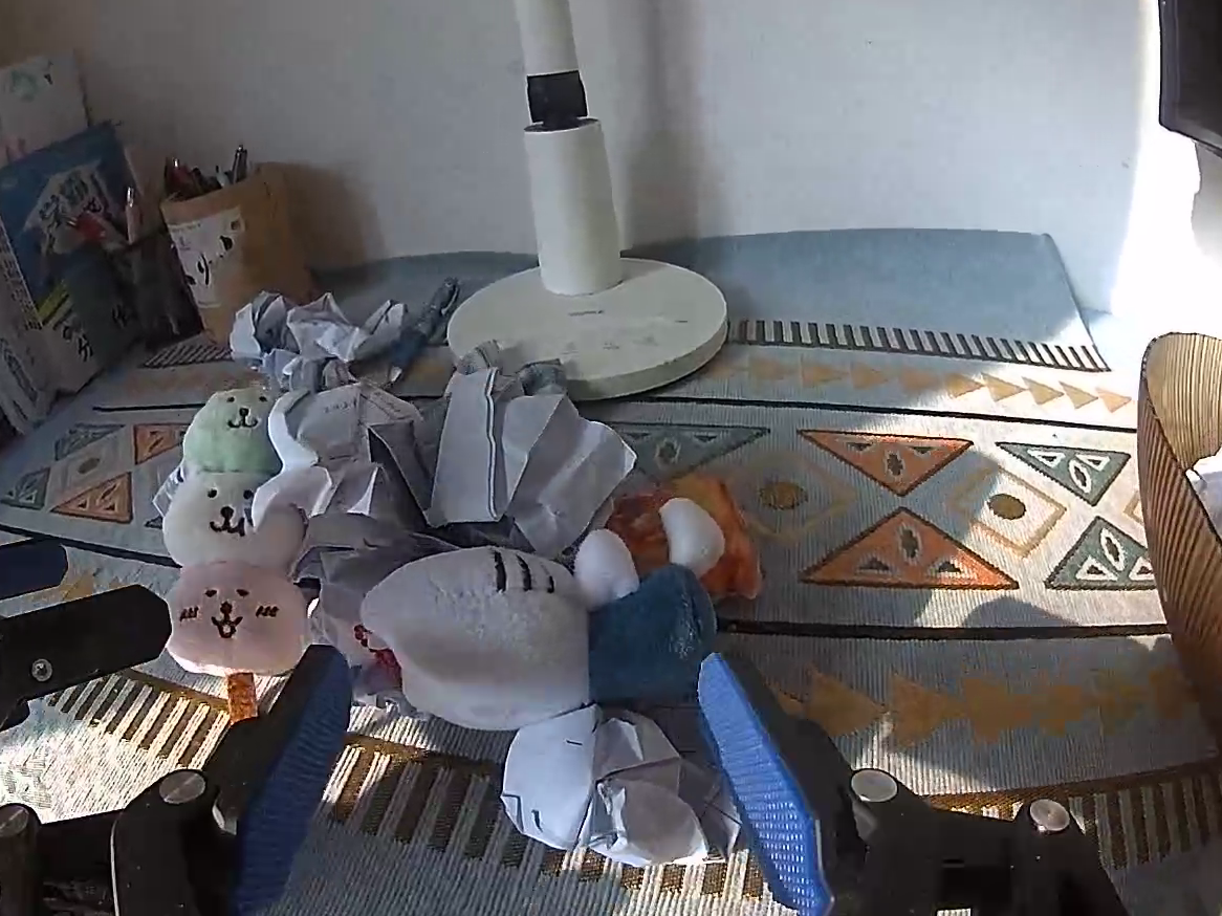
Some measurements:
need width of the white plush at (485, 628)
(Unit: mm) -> about 42 mm
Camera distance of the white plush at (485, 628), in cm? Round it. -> about 13 cm
